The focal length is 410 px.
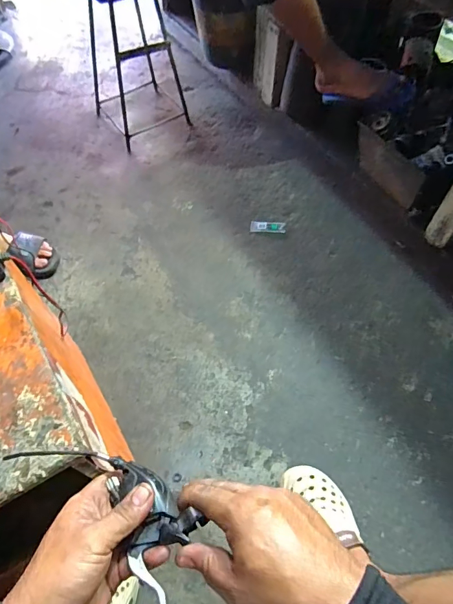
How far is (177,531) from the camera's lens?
35.8 cm

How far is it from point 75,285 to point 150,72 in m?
1.007

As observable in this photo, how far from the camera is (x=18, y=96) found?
170.6 centimetres

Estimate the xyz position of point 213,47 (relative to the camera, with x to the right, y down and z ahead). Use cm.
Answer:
(-4.8, -92.2, 156.0)

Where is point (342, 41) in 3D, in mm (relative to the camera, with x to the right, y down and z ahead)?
(435, -975, 1625)

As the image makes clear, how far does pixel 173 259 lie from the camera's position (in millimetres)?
1191

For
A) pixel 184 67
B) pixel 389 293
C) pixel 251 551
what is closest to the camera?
pixel 251 551

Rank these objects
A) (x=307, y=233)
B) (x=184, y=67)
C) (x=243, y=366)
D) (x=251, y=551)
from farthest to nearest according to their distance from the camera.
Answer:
(x=184, y=67)
(x=307, y=233)
(x=243, y=366)
(x=251, y=551)

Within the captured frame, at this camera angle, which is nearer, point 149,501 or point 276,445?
point 149,501

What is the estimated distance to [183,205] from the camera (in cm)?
131.6

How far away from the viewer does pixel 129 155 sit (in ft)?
4.789

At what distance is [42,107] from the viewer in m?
1.646

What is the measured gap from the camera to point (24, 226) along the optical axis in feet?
4.151

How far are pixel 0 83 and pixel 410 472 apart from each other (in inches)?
80.88

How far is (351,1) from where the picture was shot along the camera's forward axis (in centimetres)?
153.2

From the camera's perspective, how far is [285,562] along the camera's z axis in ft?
0.958

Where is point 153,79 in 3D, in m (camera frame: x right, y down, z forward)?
(-0.286, -0.855, 1.644)

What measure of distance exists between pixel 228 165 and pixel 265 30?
15.42 inches

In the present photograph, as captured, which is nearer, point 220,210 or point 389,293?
point 389,293

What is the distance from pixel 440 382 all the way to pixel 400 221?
459mm

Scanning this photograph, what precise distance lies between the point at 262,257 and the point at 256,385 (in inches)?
15.18

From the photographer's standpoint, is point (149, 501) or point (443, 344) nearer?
point (149, 501)

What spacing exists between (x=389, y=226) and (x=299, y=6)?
59.8 cm
